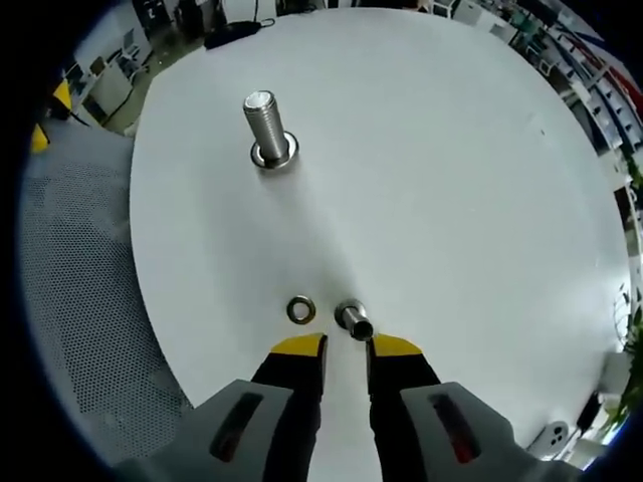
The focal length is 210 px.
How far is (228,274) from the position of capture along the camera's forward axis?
5.27 inches

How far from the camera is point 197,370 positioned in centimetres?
11.6

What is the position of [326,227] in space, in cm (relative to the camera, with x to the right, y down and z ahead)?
(-0.8, -1.0, 14.4)

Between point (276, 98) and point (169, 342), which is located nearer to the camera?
point (169, 342)

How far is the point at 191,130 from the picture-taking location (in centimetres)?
16.0

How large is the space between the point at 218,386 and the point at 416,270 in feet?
0.565

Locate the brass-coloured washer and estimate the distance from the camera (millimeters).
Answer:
(300,309), 132 millimeters

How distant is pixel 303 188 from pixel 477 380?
0.214 meters

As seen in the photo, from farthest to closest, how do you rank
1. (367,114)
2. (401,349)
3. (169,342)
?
(367,114), (169,342), (401,349)

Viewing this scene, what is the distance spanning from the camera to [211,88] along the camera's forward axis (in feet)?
0.576

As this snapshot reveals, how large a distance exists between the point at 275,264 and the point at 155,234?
122mm

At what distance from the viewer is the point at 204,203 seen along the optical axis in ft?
0.472

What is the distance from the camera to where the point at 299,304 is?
0.434 ft

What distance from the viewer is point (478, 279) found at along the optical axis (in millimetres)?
142

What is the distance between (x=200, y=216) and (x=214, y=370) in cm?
11.9

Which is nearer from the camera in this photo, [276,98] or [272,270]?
[272,270]

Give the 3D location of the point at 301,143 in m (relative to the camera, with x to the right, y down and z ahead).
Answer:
(-0.029, -0.080, 0.158)

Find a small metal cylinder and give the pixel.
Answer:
[352, 320]

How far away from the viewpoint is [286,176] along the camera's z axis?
151 mm

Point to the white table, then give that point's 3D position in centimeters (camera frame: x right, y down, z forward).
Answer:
[432, 181], at (7.7, -5.0, 15.7)

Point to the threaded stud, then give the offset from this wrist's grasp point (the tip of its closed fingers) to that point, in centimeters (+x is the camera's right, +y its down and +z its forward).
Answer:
[263,123], offset (-5.3, -12.3, -2.6)
